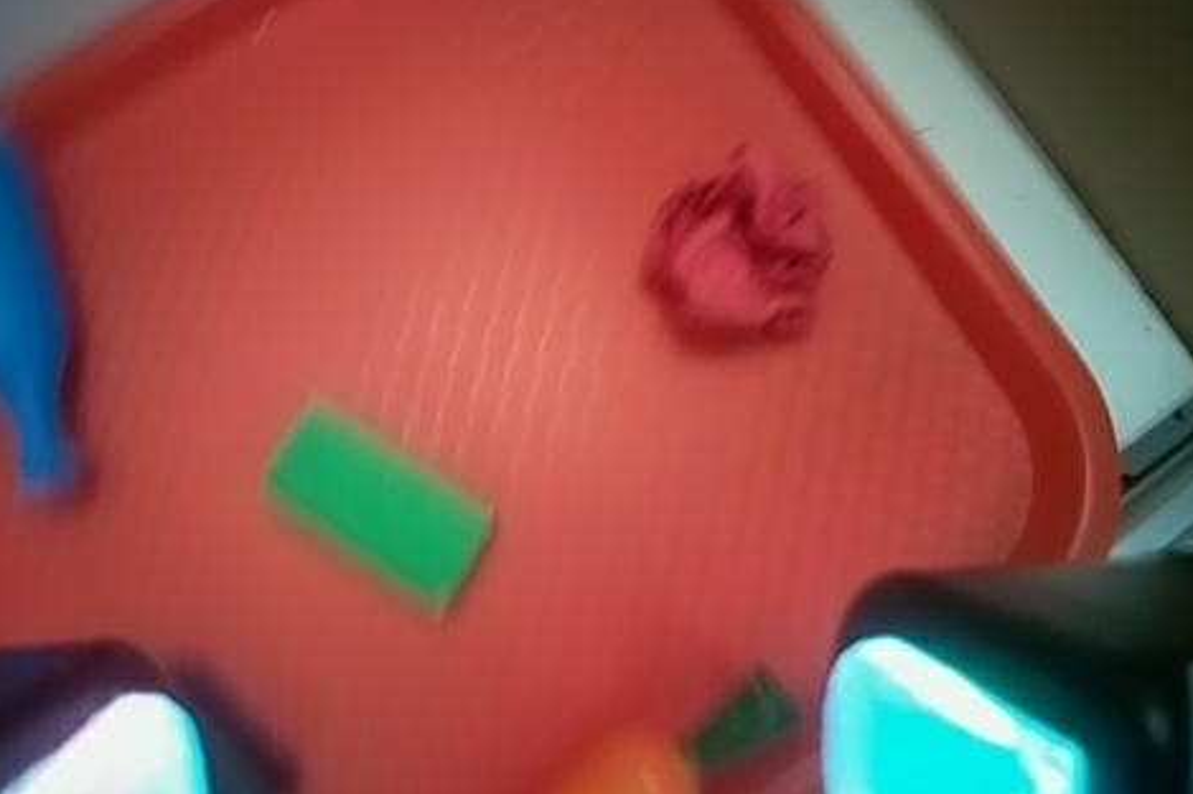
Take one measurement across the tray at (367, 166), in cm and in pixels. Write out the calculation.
Actual span: about 26.9 cm
Opposite edges: (136, 15), (563, 764)
Span in pixels = sqrt((563 - 136)^2 + (764 - 15)^2) = 862 px
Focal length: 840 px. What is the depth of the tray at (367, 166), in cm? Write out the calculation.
Distance from the camera = focal length * actual span / span in pixels = 840 * 26.9 / 862 = 26.2 cm
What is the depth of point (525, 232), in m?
0.265
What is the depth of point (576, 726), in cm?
23.2
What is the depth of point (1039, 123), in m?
0.260
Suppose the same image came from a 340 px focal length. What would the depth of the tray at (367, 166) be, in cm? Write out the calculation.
Distance from the camera = focal length * actual span / span in pixels = 340 * 26.9 / 862 = 10.6 cm
